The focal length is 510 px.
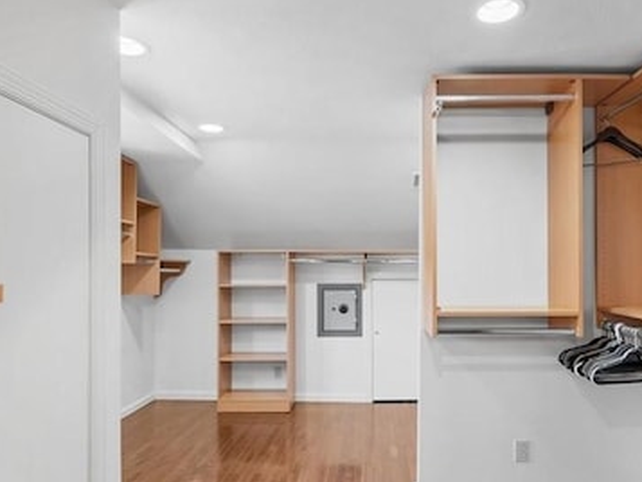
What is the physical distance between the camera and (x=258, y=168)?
467 cm

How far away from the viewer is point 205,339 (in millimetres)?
5846

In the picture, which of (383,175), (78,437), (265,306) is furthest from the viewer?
(265,306)

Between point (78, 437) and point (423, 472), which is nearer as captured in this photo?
point (78, 437)

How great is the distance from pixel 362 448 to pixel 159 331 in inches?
115

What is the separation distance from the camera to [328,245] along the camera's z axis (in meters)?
5.65

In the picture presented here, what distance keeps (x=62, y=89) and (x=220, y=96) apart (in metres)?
1.56

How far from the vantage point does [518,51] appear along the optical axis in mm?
2537

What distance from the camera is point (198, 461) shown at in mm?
3842

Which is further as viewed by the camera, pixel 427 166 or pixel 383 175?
pixel 383 175

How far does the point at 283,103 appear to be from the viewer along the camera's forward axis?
11.0 ft

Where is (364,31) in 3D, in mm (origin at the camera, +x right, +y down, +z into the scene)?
(203, -921, 2327)

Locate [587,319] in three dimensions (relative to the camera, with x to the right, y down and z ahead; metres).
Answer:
(1.57, 0.46, 2.84)

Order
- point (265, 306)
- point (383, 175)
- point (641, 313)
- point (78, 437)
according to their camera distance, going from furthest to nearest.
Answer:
point (265, 306)
point (383, 175)
point (641, 313)
point (78, 437)

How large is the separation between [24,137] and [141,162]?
3.22m

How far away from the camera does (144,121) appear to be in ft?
11.4

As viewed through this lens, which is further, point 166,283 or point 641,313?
point 166,283

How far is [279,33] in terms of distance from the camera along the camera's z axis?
236 cm

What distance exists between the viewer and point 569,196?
2.66 m

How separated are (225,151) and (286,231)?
1239 mm

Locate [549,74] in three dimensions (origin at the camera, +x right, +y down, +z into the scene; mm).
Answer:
(1263, -909, 2773)

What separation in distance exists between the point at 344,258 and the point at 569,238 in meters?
3.14

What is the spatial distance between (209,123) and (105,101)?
1.83m
